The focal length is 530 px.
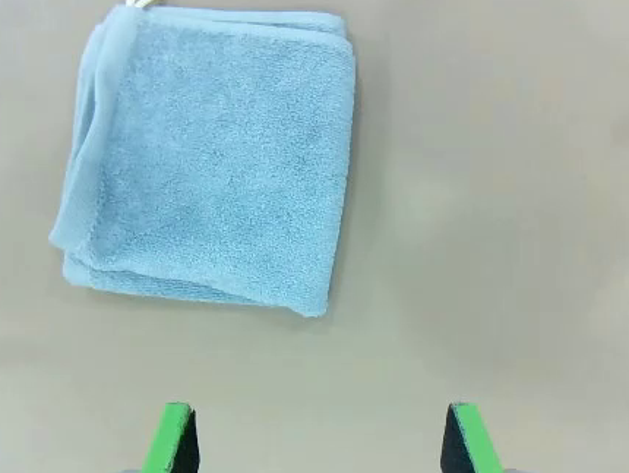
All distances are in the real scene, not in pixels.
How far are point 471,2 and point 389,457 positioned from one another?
0.994ft

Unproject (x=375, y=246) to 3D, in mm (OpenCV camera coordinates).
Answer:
(37, 6, 324)

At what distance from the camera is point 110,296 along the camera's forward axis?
0.344 m

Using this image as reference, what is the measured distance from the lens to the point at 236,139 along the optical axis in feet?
1.063

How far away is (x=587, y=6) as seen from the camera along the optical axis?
0.297 metres

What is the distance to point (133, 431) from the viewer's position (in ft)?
1.156

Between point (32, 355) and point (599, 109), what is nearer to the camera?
point (599, 109)

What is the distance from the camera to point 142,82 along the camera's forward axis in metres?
0.323

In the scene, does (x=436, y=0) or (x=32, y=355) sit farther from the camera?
(x=32, y=355)

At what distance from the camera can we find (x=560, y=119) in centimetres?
30.6

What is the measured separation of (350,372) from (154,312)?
13.6cm

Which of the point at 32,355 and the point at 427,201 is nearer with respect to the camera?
the point at 427,201

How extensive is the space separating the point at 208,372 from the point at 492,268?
0.645 feet

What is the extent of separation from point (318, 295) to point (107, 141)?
168mm

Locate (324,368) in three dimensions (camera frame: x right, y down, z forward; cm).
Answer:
(0.6, 8.4, 33.4)

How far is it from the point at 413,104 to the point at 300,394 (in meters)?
0.198

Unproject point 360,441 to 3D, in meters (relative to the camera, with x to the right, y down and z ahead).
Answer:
(0.031, 0.136, 0.336)

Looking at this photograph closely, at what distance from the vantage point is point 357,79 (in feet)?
1.034

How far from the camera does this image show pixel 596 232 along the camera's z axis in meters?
0.310

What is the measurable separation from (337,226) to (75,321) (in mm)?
198

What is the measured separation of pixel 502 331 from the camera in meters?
0.321
